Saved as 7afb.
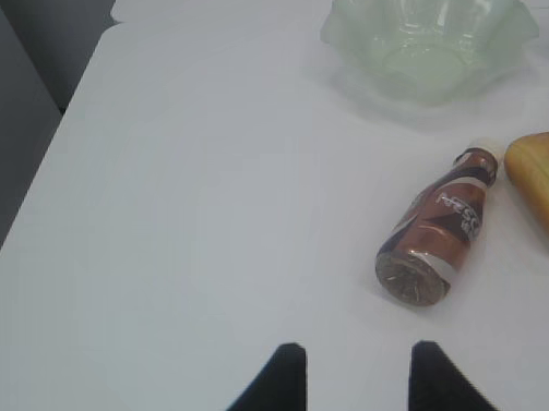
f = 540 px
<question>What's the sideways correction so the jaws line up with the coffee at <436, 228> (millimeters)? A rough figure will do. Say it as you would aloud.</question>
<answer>Right sixty millimetres</answer>
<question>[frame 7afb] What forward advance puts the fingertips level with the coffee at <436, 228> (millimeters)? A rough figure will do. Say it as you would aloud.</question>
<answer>Two hundred fifty-nine millimetres</answer>
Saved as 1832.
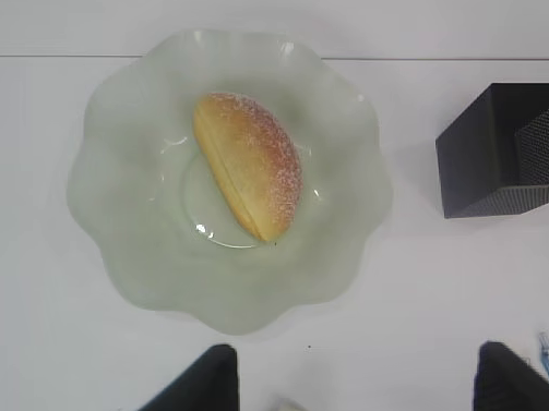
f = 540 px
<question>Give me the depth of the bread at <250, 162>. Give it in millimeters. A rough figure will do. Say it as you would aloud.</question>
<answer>Three hundred seventy millimetres</answer>
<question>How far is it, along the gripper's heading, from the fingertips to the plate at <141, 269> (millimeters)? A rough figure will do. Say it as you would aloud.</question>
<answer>Two hundred thirty-four millimetres</answer>
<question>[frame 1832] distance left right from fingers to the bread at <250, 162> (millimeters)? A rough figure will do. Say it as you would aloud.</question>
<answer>Left seventy-one millimetres</answer>
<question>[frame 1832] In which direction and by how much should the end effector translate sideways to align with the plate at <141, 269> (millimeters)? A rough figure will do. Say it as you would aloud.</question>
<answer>Left one hundred forty-four millimetres</answer>
